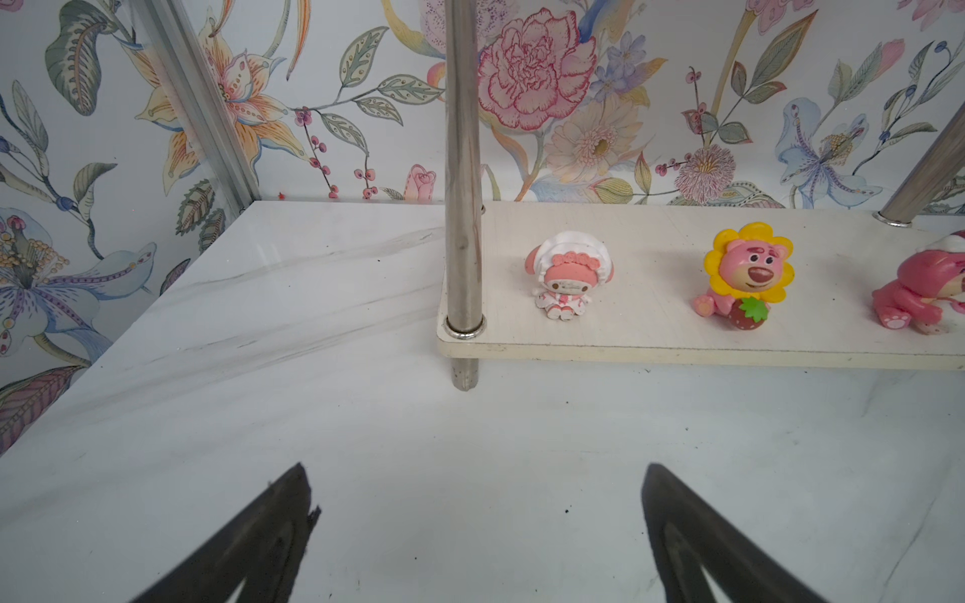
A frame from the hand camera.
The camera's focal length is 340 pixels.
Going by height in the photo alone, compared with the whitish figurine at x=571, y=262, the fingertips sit lower.
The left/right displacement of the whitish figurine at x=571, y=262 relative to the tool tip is 60 millimetres to the right.
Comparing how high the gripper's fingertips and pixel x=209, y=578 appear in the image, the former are higher.
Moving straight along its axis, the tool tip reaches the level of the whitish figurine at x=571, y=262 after 142 millimetres.
